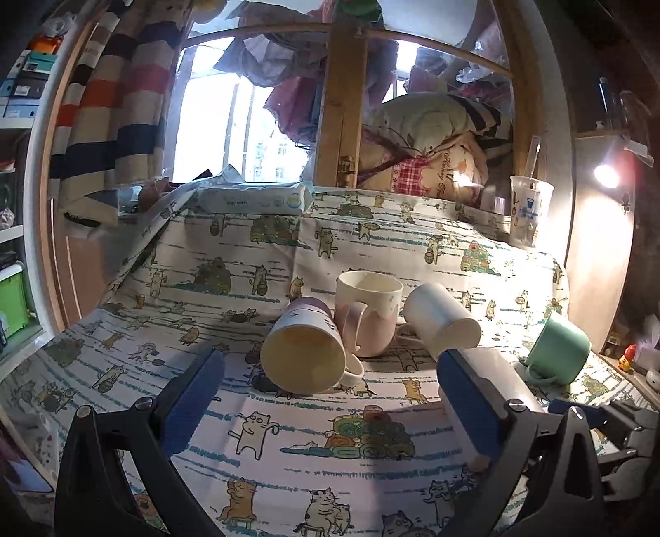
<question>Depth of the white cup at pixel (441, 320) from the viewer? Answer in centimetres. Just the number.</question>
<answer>28.4</answer>
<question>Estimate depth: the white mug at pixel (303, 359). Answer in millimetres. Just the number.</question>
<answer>223</answer>
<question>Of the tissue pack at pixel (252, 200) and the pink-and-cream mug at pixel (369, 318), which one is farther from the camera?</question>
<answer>tissue pack</answer>
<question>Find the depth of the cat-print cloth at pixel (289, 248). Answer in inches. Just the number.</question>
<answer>17.0</answer>
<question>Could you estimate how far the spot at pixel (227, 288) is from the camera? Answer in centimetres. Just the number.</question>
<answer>42.4</answer>
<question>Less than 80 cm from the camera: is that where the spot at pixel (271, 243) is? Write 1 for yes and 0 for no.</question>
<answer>1</answer>
